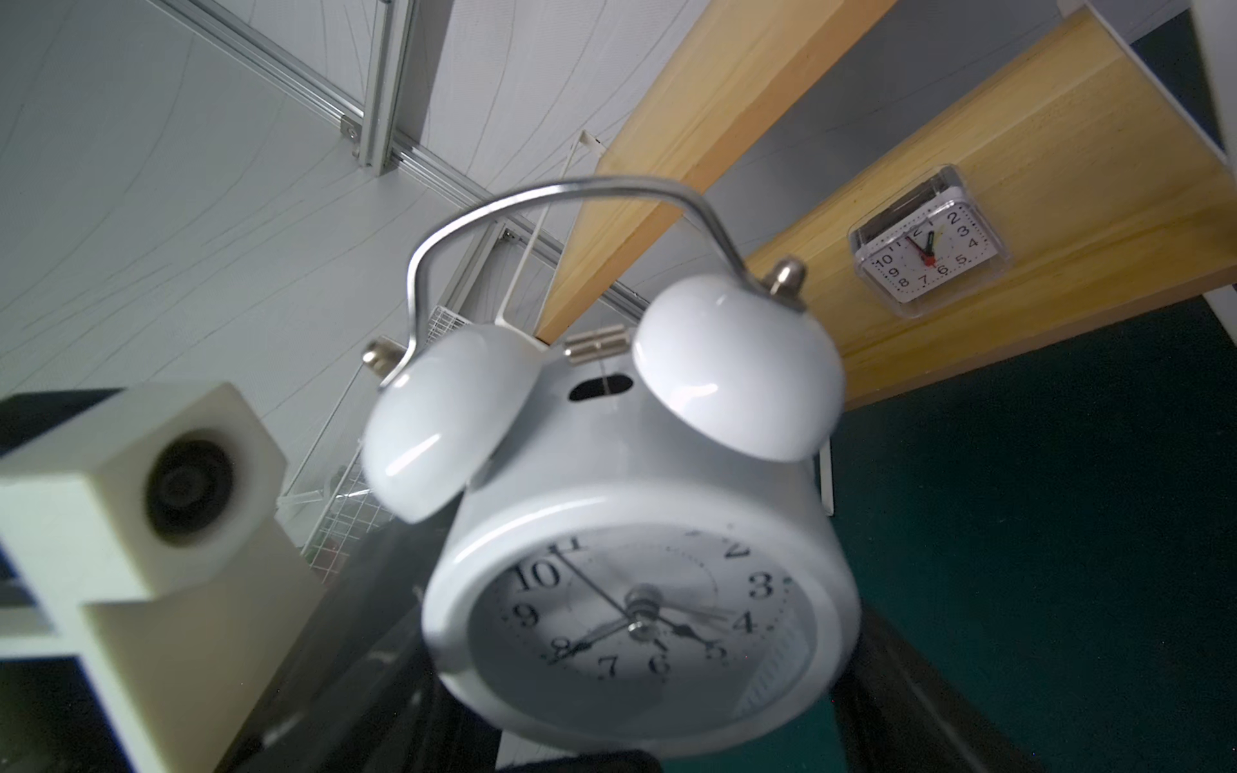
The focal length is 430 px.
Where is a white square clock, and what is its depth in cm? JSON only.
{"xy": [930, 250], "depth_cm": 23.0}
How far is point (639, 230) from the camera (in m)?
0.20
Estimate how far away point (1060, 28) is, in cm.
26.0
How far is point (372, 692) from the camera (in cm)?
7.3
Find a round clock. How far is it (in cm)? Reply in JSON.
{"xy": [650, 513], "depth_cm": 6.5}
